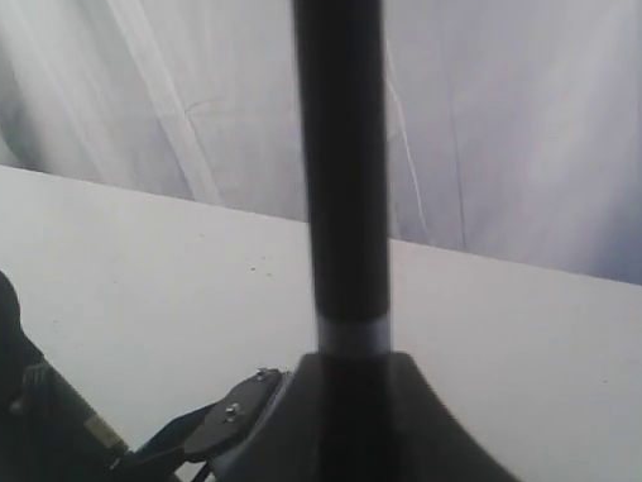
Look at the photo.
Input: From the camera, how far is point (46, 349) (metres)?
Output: 0.556 m
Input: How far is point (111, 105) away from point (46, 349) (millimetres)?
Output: 467 mm
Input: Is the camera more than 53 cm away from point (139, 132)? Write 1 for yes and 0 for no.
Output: 1
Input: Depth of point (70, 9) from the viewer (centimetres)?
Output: 84.0 cm
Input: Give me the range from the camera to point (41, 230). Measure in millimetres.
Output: 756 mm
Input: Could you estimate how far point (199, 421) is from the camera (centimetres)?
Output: 26.9 cm
